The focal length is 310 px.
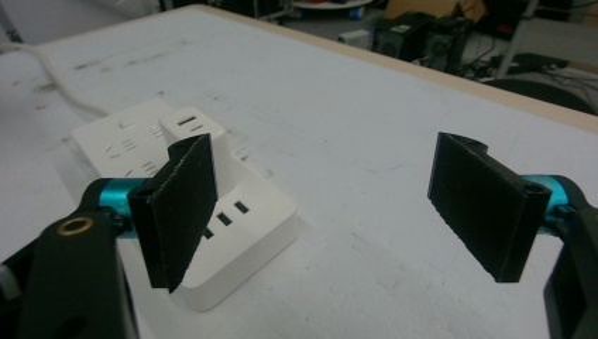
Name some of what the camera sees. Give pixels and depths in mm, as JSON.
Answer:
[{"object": "adapter", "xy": [189, 127], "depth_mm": 193}]

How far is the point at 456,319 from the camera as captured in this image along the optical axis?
17.9cm

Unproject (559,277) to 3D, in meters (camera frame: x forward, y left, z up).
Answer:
(0.067, -0.058, -0.024)

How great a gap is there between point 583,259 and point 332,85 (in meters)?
0.36

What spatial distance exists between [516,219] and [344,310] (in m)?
0.14

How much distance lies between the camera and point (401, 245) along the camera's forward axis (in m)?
0.22

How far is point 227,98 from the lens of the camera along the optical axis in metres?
0.37

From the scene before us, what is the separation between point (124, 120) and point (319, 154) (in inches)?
7.30

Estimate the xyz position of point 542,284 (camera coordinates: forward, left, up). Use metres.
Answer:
(0.195, -0.156, -0.074)

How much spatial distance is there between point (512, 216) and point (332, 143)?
0.778 feet

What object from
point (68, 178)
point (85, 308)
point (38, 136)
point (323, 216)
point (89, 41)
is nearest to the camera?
point (85, 308)

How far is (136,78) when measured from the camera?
41.8 cm

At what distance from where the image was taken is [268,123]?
333 millimetres

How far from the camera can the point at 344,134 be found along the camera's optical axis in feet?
1.03

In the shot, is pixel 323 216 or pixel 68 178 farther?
pixel 68 178

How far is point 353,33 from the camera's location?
85.68 inches

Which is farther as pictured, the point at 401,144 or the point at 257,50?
the point at 257,50

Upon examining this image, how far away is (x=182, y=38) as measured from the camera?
1.735ft
